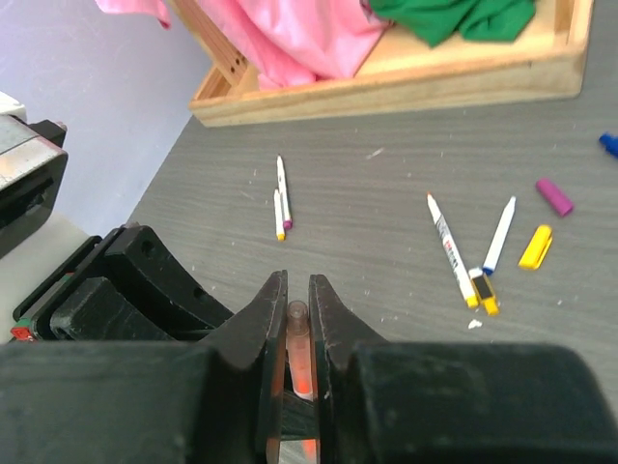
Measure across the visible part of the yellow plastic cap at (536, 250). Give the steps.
True size ≈ 4.4 cm
Opposite edges: (526, 269), (550, 226)
Size in pixels = √((550 − 526)² + (269 − 226)²) = 49 px
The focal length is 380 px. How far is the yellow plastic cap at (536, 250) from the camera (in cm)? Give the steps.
Distance from the camera = focal length × true size / size in pixels = 380 × 4.4 / 49 = 34.1 cm
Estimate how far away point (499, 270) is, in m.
0.340
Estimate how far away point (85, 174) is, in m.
0.651
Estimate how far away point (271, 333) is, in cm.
8.9
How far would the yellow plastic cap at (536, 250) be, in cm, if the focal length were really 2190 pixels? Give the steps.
Distance from the camera = focal length × true size / size in pixels = 2190 × 4.4 / 49 = 196.7 cm
